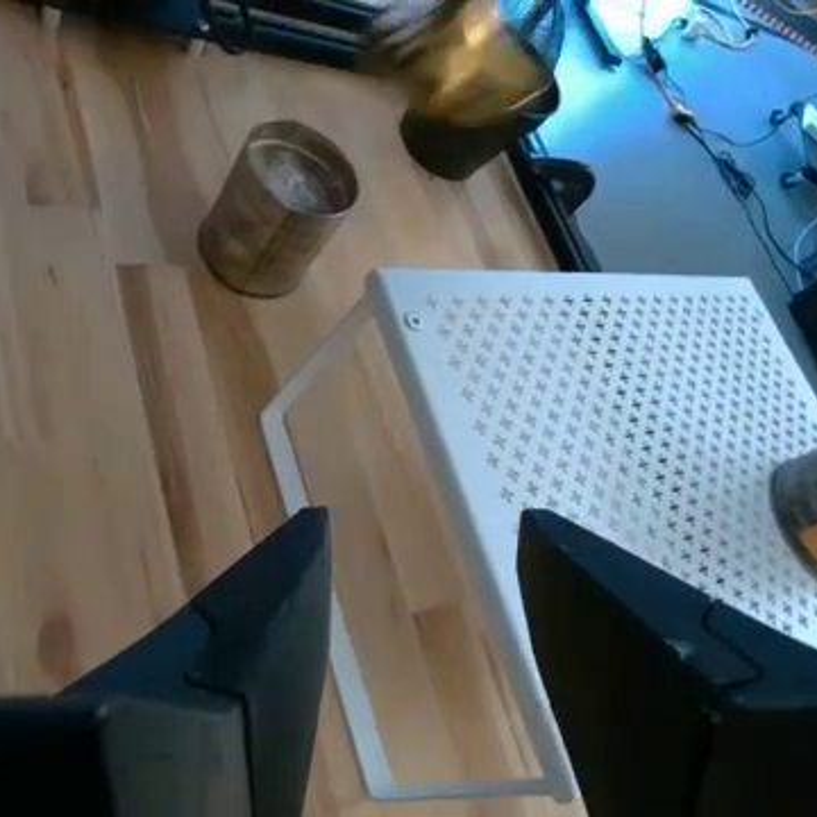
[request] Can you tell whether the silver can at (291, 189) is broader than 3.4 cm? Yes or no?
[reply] Yes.
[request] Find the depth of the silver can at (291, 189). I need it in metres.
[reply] The camera is 0.451 m from the silver can at (291, 189).
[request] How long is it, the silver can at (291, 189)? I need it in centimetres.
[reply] About 11.2 cm.
